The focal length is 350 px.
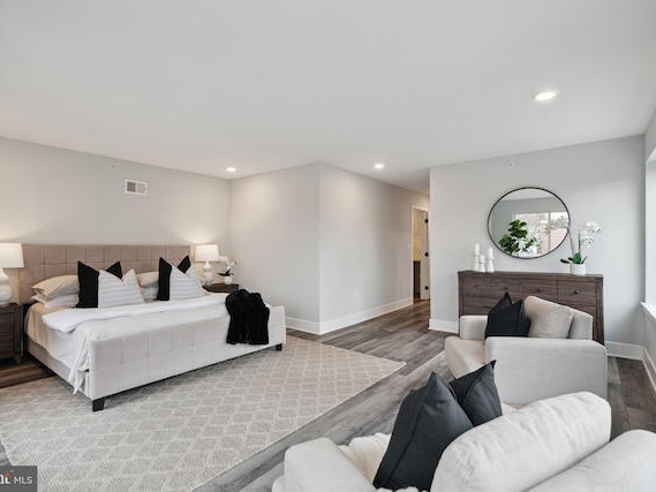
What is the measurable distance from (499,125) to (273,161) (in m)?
2.87

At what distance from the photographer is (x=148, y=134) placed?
12.4ft

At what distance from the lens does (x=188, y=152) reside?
4.53m

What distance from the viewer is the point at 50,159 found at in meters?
4.23

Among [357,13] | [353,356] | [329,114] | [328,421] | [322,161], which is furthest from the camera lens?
[322,161]

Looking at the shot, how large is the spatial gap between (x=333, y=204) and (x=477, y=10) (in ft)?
11.3

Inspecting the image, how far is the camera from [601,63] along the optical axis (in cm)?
237

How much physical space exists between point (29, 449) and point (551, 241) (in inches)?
206

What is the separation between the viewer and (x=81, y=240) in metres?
4.46

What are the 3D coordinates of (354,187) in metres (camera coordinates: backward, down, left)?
(-5.62, -0.94, -0.42)

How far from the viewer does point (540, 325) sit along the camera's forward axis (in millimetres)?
2572

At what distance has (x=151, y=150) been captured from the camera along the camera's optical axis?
4403 millimetres

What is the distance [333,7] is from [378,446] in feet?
6.84

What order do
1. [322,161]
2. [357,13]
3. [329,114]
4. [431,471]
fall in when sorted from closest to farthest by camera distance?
[431,471]
[357,13]
[329,114]
[322,161]

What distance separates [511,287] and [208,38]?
3999 mm

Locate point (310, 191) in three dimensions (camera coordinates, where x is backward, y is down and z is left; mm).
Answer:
(-5018, -770, 246)

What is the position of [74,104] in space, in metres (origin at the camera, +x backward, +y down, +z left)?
(-3.00, -1.21, 2.16)

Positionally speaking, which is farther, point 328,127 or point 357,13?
point 328,127

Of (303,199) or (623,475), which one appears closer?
(623,475)

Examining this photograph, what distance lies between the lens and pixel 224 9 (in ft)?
6.00

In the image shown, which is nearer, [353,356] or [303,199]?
[353,356]

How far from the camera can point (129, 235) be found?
4908 millimetres

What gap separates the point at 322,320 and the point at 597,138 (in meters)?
3.97
